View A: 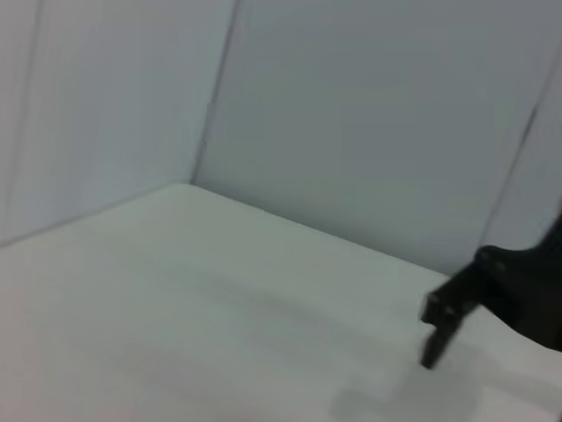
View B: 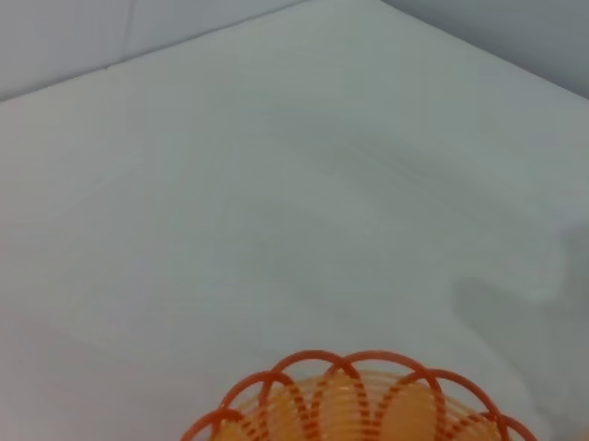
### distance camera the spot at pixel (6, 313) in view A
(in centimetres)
Approx. 53.8cm.

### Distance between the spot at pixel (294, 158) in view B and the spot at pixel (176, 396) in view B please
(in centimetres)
Approx. 23.8cm.

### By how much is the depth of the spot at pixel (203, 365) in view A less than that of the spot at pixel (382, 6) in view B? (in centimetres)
35.5cm.

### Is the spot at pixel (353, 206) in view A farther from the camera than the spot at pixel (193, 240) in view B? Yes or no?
Yes.

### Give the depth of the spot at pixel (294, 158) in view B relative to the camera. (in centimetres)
Approx. 59.6cm.

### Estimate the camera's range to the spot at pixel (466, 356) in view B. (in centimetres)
Approx. 47.9cm.

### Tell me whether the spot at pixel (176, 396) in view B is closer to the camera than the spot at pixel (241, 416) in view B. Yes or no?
No.

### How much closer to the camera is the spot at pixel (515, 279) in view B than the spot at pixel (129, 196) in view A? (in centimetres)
29.0cm.

